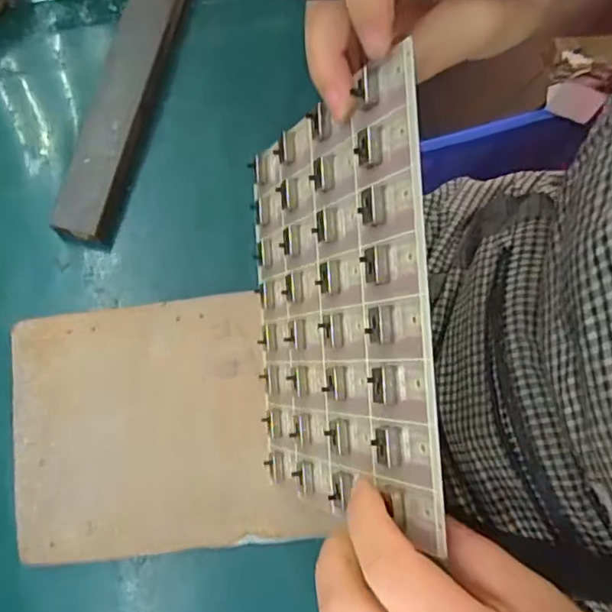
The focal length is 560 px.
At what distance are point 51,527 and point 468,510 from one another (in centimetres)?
25.1

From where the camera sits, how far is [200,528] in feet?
0.91

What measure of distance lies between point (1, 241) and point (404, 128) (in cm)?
25.2

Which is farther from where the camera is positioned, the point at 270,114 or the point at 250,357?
the point at 270,114

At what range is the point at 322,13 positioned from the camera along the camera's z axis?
0.20m

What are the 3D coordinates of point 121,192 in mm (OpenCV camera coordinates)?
(-111, -66, 327)

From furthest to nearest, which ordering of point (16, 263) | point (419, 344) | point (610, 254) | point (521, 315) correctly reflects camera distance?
point (521, 315) > point (16, 263) > point (610, 254) > point (419, 344)

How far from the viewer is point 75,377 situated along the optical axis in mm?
294

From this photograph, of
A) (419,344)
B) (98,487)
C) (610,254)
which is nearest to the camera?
(419,344)

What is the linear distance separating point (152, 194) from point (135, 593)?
22.2 cm

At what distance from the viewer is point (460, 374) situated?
0.39 m

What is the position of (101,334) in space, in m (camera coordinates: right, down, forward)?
(-0.114, 0.016, 0.300)

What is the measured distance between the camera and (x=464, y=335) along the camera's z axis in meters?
0.40

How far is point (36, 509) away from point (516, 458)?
0.889 ft

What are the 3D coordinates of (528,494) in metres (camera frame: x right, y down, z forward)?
(0.129, 0.113, 0.338)

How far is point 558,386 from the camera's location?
0.875 feet

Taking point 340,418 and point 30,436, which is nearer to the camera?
point 340,418

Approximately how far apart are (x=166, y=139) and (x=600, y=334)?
0.26 m

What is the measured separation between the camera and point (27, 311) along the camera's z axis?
1.018ft

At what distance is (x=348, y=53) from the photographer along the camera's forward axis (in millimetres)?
209

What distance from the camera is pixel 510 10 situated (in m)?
0.22

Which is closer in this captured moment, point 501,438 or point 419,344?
point 419,344

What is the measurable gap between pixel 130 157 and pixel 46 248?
74 millimetres
